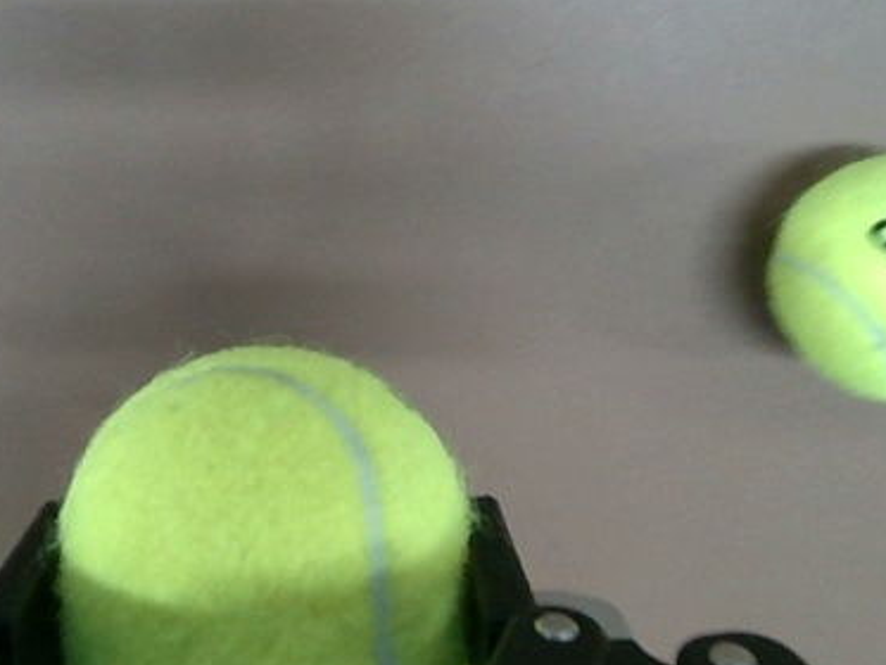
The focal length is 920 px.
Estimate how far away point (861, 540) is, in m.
0.299
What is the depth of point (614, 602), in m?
0.314
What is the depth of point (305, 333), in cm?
30.3
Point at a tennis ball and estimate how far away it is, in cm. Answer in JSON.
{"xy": [264, 521], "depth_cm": 12.6}
